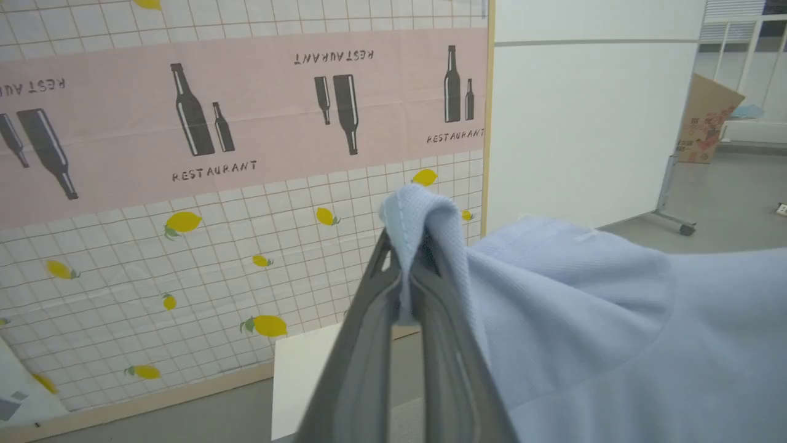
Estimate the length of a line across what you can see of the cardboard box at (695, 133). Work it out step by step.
Real size ≈ 49.9 cm
Endpoints: (681, 162), (720, 84)
Apparent size = √((720 - 681)² + (162 - 84)²) = 87 px
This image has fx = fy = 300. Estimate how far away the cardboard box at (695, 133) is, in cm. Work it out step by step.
Distance from the camera = focal length × real size / apparent size = 300 × 49.9 / 87 = 172.1 cm
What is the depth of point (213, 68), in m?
0.563
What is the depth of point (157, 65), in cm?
53.3
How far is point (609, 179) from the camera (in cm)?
126.3
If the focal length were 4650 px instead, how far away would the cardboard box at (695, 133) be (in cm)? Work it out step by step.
Distance from the camera = focal length × real size / apparent size = 4650 × 49.9 / 87 = 2667.1 cm
